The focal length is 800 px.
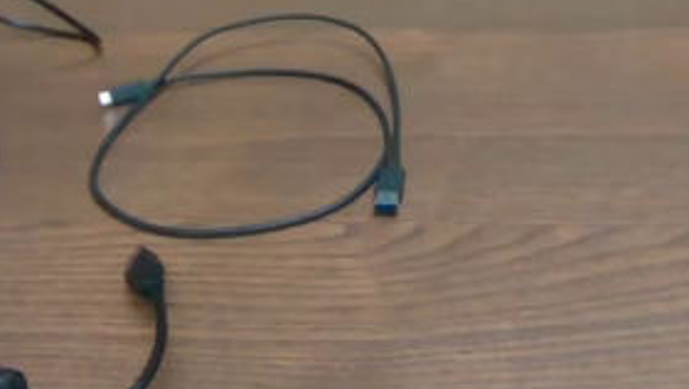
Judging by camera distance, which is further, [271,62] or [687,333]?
[271,62]

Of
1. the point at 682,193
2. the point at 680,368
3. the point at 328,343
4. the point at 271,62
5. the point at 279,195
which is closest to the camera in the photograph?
the point at 680,368

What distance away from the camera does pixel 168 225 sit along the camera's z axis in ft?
1.408

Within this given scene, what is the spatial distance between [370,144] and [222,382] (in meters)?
0.188

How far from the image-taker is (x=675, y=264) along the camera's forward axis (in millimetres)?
359

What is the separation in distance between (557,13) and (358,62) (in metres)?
0.159

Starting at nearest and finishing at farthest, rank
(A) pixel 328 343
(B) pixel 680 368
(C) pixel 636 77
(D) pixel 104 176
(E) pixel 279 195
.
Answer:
(B) pixel 680 368
(A) pixel 328 343
(E) pixel 279 195
(D) pixel 104 176
(C) pixel 636 77

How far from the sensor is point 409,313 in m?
0.354

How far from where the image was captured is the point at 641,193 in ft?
1.337

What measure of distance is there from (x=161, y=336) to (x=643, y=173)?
25.9cm

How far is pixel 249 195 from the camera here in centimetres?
44.3

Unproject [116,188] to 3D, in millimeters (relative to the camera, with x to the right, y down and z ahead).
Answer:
(-125, -4, 465)

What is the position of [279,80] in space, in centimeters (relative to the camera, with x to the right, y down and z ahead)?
(-4.3, -7.9, 55.7)

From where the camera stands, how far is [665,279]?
1.156ft

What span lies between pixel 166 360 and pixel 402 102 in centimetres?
23.9

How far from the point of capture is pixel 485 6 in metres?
0.597

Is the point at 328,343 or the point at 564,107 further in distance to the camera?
the point at 564,107

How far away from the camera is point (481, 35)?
23.31 inches

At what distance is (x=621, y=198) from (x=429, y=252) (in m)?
0.108

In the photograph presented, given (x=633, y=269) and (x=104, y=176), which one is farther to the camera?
(x=104, y=176)

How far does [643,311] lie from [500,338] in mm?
64

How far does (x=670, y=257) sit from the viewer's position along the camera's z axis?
0.363 metres

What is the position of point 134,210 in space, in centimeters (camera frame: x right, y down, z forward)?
(-11.1, 0.8, 44.4)
